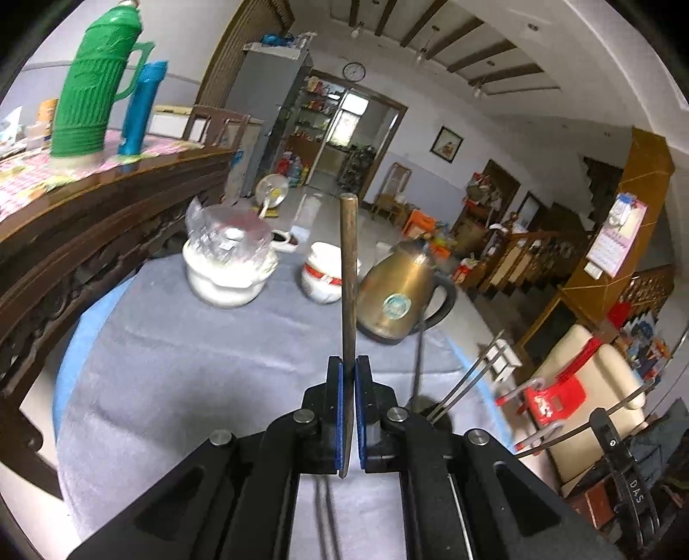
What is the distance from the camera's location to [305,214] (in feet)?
10.26

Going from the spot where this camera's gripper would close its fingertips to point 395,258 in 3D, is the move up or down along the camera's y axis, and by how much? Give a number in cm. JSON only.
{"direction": "up", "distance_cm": 10.8}

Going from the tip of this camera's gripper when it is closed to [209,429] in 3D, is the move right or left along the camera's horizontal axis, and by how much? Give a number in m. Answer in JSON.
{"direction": "left", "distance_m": 0.171}

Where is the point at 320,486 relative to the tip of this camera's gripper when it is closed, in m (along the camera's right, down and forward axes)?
(-0.030, 0.208, 0.141)

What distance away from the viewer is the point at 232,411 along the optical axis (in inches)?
12.29

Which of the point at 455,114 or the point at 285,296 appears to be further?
the point at 455,114

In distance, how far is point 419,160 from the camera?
414.3cm

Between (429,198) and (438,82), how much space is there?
7.332ft

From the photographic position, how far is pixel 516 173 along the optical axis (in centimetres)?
413.9

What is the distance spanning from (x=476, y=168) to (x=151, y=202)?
5266 mm

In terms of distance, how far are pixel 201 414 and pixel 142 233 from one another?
15.78 inches

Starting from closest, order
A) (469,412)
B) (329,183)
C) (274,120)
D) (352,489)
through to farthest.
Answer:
1. (352,489)
2. (469,412)
3. (274,120)
4. (329,183)

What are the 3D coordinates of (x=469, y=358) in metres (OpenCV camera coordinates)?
(1.000, 0.502, 1.893)

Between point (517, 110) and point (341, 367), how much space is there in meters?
4.56

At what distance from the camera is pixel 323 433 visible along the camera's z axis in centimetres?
7.5

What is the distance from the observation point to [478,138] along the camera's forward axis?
3.81 m

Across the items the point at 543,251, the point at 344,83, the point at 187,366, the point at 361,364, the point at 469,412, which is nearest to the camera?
the point at 361,364

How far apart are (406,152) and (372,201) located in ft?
3.63

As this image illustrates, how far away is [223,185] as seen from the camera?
2.602ft

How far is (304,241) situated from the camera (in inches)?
98.27

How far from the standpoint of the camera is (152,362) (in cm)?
30.3

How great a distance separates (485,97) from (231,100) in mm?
3640

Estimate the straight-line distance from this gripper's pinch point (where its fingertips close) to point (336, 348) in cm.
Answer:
38.1

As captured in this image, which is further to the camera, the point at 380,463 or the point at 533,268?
the point at 533,268

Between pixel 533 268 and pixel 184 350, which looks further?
pixel 533 268

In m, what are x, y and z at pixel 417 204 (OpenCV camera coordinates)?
(1.367, -1.685, 4.571)

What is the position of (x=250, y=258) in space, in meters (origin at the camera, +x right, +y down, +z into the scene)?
(-0.155, -0.061, 0.421)
